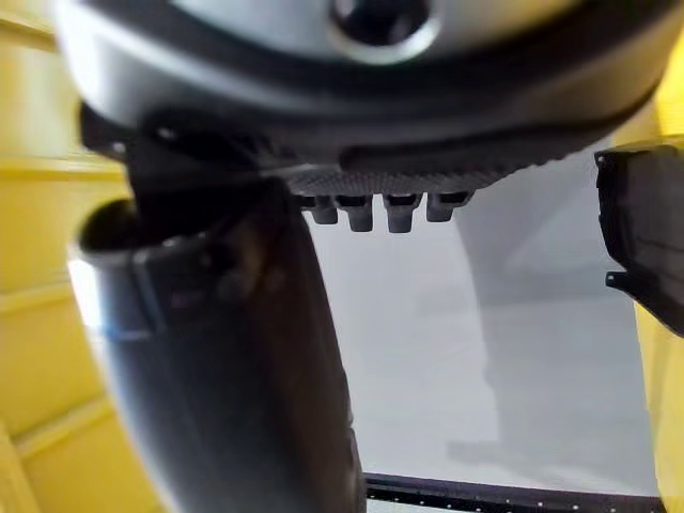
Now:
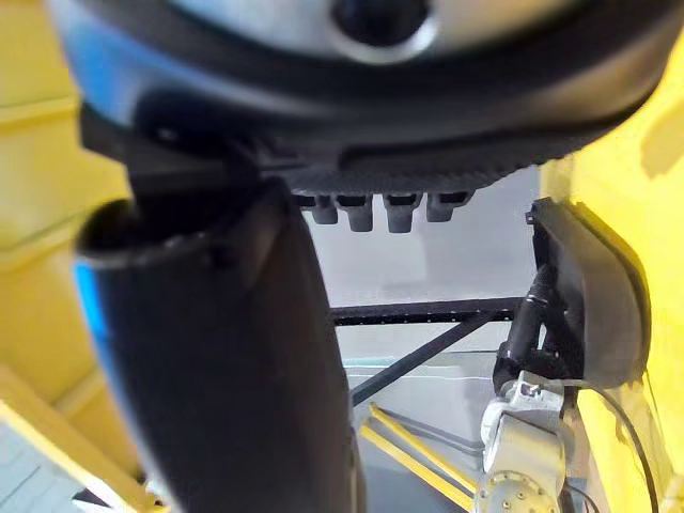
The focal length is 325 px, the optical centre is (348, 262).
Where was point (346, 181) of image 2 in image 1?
on the gripper
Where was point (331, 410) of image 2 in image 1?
on the gripper
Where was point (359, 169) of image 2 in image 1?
on the gripper
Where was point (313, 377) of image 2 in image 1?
on the gripper
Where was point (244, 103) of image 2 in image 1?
moved
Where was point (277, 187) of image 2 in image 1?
on the gripper
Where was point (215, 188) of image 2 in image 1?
on the gripper
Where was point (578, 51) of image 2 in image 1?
on the gripper
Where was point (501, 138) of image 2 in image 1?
on the gripper
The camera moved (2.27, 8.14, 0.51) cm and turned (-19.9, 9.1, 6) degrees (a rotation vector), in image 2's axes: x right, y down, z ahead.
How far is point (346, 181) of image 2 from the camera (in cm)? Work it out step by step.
Match in image 1: it moves with the camera, so can't triangulate
Depth by eye: about 7.6 cm
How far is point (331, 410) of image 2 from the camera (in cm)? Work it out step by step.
Match in image 1: it moves with the camera, so can't triangulate
Depth by eye: about 6.8 cm
